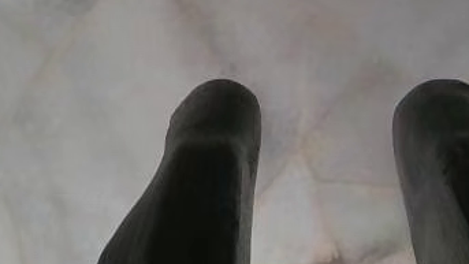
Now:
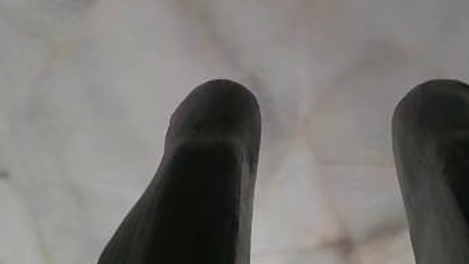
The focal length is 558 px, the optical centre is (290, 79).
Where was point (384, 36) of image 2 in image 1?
[387, 56]
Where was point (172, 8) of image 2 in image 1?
[174, 18]
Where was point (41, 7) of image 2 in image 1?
[36, 9]
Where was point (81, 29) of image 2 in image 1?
[77, 33]
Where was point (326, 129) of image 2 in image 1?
[324, 147]
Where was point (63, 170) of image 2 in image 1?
[50, 177]
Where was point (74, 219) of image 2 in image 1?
[58, 229]
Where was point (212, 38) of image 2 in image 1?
[213, 50]
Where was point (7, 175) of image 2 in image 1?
out of view
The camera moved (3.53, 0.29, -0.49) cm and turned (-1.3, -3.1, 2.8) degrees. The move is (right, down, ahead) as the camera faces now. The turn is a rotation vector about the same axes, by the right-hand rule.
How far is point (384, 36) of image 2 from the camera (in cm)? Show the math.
Match in image 1: (387, 56)
Lens distortion: small
With the camera's turn undone = (387, 56) rotated by (1.3, 3.1, -2.8) degrees = (417, 37)
Disparity in x = 417 - 384 = 33 px
Pixels from centre = 417 - 290 = 127 px
Depth = (focal length × move right - pixels from centre × move ahead) / disparity = (558 × 3.53 - 127 × (-0.49)) / 33 = (1969.74 - (-62.23)) / 33 = 2031.97 / 33 = 61.6 cm
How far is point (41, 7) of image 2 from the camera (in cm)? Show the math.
Match in image 1: (36, 9)
Lens distortion: small
With the camera's turn undone = (36, 9) rotated by (1.3, 3.1, -2.8) degrees = (68, 9)
Disparity in x = 68 - 41 = 27 px
Pixels from centre = 68 - 290 = -222 px
Depth = (focal length × move right - pixels from centre × move ahead) / disparity = (558 × 3.53 - (-222) × (-0.49)) / 27 = (1969.74 - 108.78) / 27 = 1860.96 / 27 = 68.9 cm
